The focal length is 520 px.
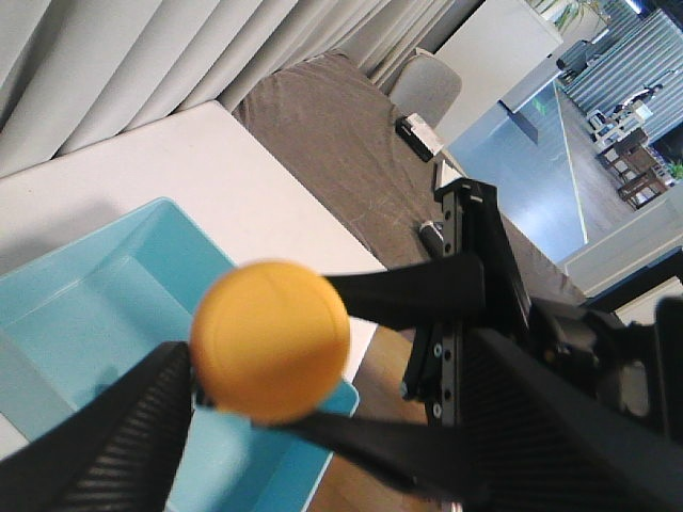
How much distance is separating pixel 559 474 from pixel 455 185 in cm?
16.6

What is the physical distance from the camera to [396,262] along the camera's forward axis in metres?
1.063

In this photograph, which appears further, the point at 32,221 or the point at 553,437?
the point at 32,221

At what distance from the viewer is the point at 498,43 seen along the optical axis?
2226mm

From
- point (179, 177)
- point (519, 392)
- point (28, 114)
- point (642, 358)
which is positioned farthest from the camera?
point (179, 177)

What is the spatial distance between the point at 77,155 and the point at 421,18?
57.95 inches

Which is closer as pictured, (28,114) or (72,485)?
(72,485)

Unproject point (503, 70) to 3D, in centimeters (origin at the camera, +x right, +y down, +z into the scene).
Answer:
(69.7, -69.7, 227.0)

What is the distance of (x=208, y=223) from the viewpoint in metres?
0.762

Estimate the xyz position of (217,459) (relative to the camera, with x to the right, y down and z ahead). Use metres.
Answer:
(-0.131, 0.239, 0.556)

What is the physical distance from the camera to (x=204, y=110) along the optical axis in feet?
3.026

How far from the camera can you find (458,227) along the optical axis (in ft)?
0.751

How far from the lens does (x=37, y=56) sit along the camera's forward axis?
475mm

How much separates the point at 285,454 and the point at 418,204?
814mm

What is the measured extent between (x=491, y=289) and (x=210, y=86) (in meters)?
0.785

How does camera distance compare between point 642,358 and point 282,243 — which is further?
point 282,243

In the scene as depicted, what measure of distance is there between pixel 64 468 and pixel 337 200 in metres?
0.998

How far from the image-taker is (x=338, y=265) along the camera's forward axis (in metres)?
0.921

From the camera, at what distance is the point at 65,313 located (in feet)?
1.764

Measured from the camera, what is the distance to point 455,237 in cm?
23.0

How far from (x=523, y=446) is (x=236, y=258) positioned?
2.277ft

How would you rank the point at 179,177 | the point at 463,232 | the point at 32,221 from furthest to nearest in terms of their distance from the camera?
1. the point at 179,177
2. the point at 32,221
3. the point at 463,232

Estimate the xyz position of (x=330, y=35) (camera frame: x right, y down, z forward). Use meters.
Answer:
(-0.029, -0.506, 1.349)
